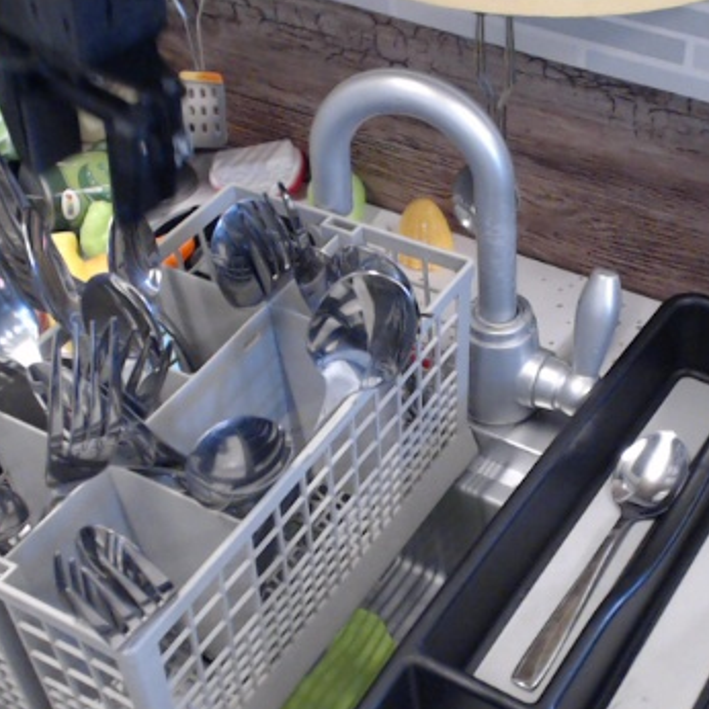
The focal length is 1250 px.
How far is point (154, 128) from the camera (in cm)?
47.0
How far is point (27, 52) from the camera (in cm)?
49.3
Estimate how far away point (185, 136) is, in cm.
47.4
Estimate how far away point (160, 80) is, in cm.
46.0
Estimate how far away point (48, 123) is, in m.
0.514
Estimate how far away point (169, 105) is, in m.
0.462
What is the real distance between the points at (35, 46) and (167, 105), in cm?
5.8
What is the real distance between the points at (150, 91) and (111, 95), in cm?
3.5
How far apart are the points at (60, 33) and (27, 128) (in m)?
0.061
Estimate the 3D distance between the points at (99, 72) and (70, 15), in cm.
2.2
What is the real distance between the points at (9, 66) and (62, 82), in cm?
2.3
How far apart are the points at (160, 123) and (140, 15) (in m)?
0.043
